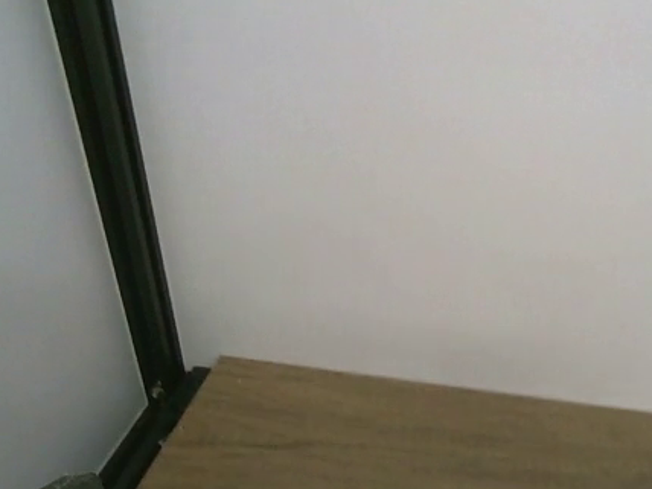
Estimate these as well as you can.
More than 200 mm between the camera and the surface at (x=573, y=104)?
Yes.
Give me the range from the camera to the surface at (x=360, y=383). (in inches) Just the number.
20.5
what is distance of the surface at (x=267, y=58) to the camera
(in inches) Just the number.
16.6
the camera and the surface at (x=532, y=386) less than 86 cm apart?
Yes.
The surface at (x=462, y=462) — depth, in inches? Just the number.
17.2
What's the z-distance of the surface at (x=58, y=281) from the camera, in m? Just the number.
0.436
